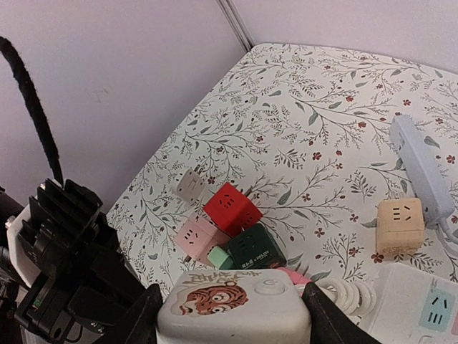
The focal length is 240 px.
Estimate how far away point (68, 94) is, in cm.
47.0
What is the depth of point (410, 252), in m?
0.240
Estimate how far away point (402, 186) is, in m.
0.300
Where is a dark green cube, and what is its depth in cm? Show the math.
Position in the image: (255, 250)
Opposite edges: (235, 266), (274, 241)
Apparent size = √((274 - 235)² + (266 - 241)²) = 46 px
True size ≈ 6.1 cm
Distance from the camera = focal length × true size / apparent size = 240 × 6.1 / 46 = 31.8 cm
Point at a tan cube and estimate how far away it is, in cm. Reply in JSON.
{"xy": [399, 234], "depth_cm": 22.4}
